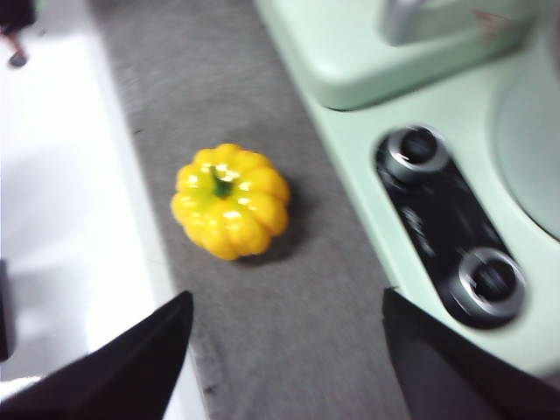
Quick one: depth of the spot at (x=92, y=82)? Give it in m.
Looks like 0.369 m.
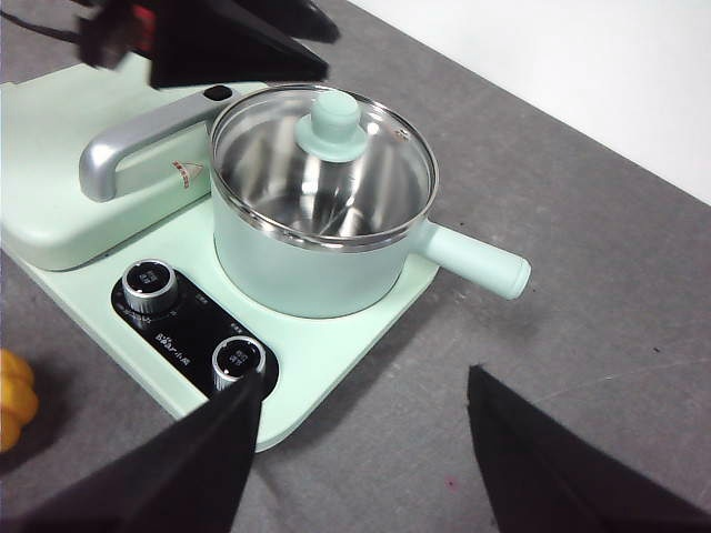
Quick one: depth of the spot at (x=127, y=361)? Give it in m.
Looks like 0.320 m.
